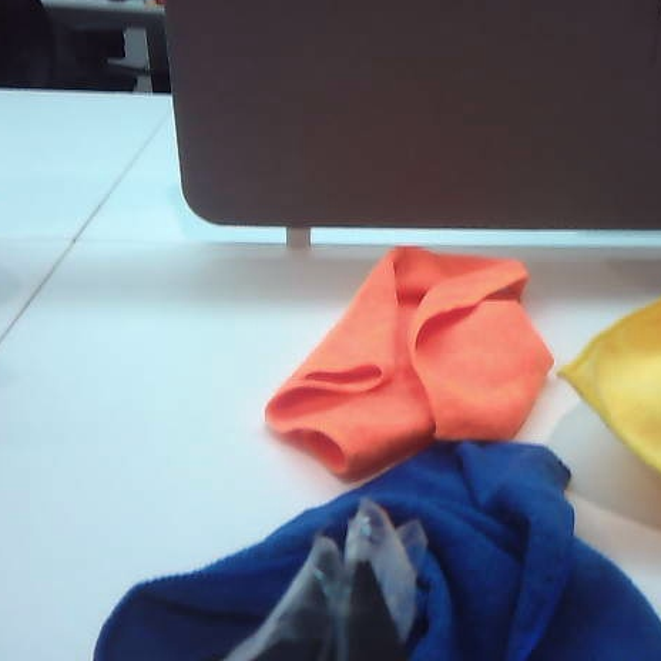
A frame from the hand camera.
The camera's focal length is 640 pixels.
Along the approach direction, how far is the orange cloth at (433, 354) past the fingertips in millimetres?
291
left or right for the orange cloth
right
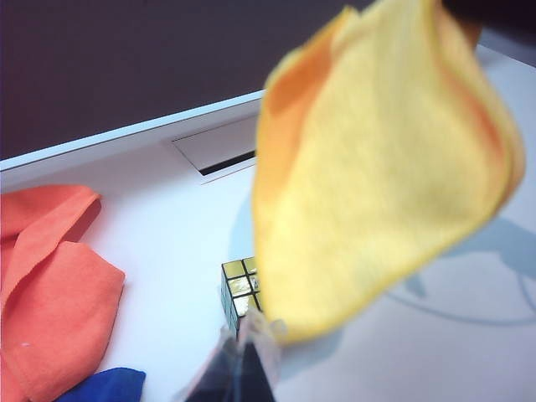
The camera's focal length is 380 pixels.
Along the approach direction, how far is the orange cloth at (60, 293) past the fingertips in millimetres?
189
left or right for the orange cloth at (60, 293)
left
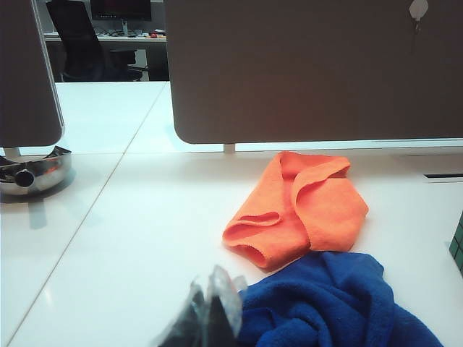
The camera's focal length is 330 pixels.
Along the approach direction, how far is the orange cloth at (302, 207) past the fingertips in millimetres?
275
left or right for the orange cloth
right
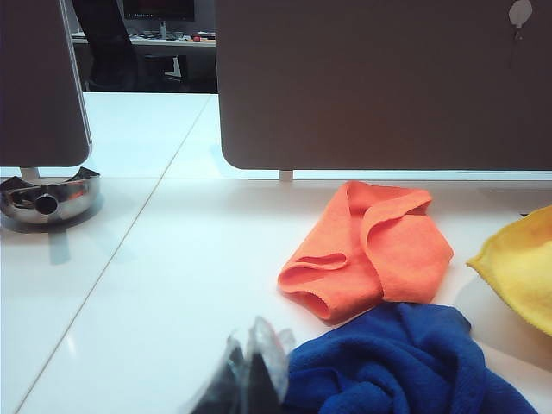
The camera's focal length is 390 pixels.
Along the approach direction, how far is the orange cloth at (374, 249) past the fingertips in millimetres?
271
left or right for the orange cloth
right
